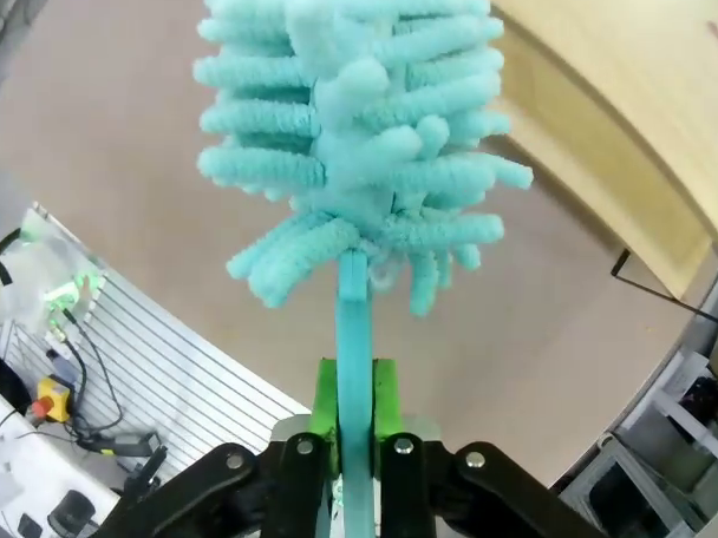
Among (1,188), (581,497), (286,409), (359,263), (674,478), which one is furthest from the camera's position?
(674,478)

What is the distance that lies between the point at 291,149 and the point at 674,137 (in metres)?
0.218

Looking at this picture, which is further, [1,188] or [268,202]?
[1,188]

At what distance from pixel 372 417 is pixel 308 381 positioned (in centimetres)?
50.5

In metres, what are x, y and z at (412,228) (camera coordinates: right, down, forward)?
(0.015, -0.011, 0.119)

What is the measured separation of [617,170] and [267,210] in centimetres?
42.1

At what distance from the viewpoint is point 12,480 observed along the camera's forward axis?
0.739 meters

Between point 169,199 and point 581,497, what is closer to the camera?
point 169,199

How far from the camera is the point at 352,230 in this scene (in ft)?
0.387

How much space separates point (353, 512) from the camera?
11.8 cm

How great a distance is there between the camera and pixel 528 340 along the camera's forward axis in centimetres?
57.4

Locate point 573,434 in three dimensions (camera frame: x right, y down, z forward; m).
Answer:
(0.354, 0.271, 0.605)

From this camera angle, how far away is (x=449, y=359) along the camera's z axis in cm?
58.3

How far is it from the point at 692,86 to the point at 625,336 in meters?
0.490

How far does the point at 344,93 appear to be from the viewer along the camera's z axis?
0.321ft

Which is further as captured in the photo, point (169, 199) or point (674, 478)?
point (674, 478)

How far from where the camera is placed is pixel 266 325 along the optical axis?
0.582 m

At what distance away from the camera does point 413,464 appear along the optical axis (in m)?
0.093

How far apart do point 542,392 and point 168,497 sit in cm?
61.8

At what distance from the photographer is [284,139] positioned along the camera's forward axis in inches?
4.53

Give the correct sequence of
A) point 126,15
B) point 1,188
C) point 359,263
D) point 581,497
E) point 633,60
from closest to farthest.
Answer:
point 359,263 → point 633,60 → point 126,15 → point 1,188 → point 581,497

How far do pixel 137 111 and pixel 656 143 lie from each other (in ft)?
1.985

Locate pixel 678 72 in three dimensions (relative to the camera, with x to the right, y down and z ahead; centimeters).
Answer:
(18.8, -11.6, 18.1)
